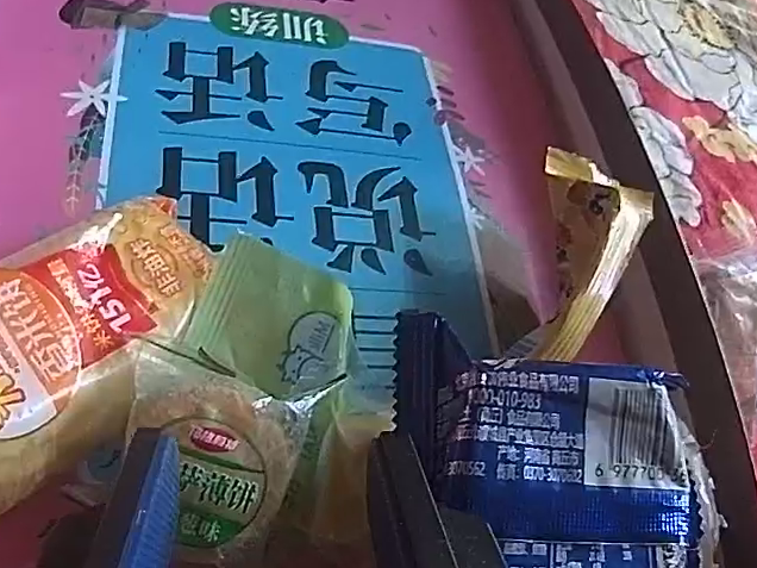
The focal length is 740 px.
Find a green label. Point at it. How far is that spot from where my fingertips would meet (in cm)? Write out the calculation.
Where the fingertips would meet: pixel (278, 454), depth ≈ 13.1 cm
Green label: pixel (310, 29), depth ≈ 26.1 cm
Forward = object depth - fingertip depth = 26.1 - 13.1 = 13.0 cm
Right of the fingertips ≈ 1.1 cm
Down from the fingertips ≈ -12.1 cm
Straight-line distance = √(forward² + right² + down²) = √(13.0² + 1.1² + (-12.1)²) = 17.8 cm
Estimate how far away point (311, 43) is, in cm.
25.7
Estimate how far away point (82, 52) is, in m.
0.230
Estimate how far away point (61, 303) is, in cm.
14.8
